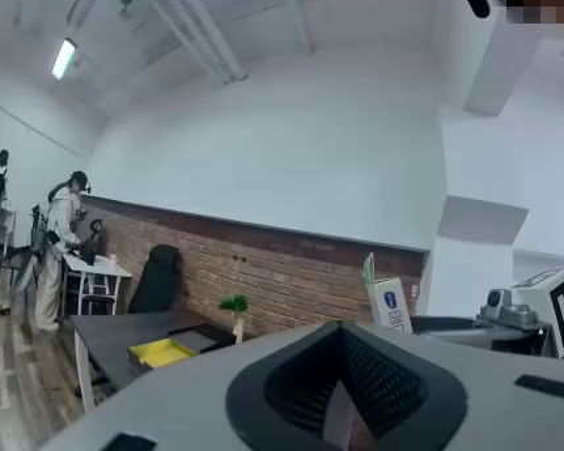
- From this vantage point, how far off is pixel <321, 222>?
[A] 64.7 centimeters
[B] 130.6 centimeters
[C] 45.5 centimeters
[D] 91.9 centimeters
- D
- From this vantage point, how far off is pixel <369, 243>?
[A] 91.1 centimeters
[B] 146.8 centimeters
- A
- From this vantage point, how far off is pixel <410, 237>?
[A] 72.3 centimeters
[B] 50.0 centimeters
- A
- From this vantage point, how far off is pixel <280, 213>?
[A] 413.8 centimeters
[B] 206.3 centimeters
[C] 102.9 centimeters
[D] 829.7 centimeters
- C
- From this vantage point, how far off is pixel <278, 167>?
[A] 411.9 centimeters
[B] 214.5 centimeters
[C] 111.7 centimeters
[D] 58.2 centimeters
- C
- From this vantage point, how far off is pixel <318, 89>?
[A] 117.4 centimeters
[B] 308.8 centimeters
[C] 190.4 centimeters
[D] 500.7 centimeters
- A
